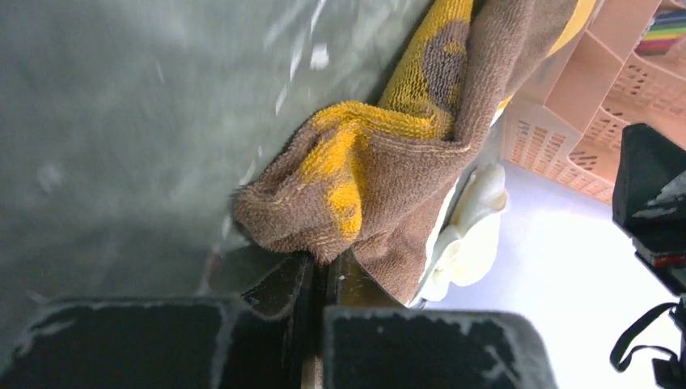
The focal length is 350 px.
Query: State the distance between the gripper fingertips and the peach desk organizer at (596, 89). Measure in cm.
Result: ~38.0cm
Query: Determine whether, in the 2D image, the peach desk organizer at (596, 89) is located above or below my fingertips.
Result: above
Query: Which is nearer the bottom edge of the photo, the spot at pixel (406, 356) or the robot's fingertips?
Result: the spot at pixel (406, 356)
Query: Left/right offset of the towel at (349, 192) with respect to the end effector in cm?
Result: 0.9cm right
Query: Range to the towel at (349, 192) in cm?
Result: ~12.2cm
